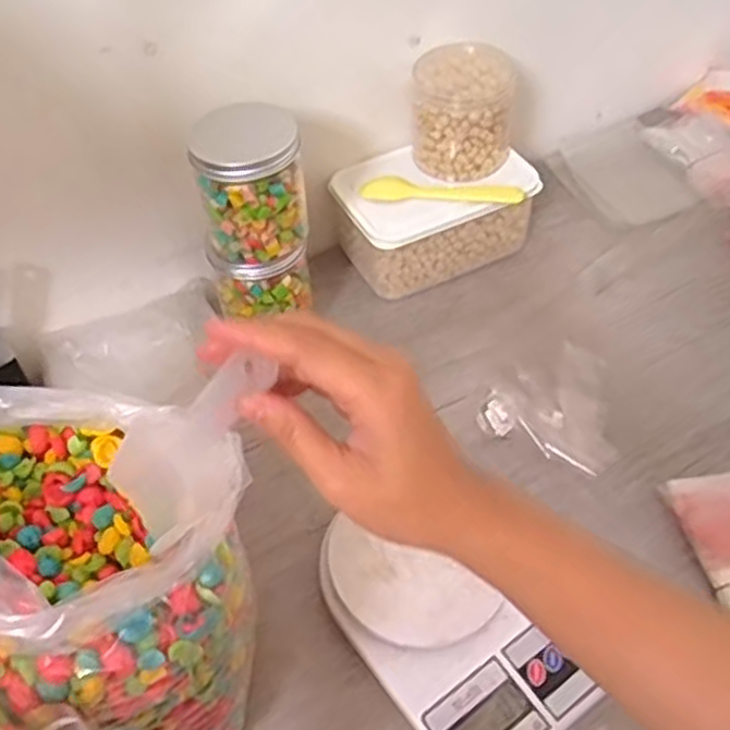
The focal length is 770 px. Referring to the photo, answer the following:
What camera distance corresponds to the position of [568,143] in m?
0.964

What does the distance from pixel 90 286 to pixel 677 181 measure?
680 mm

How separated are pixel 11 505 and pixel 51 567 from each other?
0.051m

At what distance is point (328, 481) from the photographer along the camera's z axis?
30.5 cm

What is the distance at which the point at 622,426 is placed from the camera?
2.337 ft

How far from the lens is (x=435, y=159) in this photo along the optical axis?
78.9 centimetres

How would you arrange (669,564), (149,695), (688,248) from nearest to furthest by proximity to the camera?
(149,695) → (669,564) → (688,248)

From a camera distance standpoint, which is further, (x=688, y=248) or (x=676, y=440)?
(x=688, y=248)

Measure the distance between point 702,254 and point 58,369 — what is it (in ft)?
2.268

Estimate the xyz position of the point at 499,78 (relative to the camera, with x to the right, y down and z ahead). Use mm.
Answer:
(128, -276, 749)

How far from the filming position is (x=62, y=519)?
0.449m

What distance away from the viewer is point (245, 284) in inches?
27.44

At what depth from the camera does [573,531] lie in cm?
34.3

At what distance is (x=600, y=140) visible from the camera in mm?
961

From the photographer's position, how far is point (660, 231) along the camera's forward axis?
885mm

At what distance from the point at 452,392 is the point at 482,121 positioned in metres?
0.260

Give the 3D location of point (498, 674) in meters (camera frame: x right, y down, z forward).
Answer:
(0.093, 0.218, 0.559)

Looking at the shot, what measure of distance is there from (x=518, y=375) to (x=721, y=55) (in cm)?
75.7

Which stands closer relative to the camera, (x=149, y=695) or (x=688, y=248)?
(x=149, y=695)

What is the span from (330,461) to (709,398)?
56.9cm

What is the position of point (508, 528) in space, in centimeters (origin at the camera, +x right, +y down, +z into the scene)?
(5.6, 6.5, 31.4)

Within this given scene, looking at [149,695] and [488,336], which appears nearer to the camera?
[149,695]

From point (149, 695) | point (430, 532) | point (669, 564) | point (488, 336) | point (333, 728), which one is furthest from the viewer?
point (488, 336)
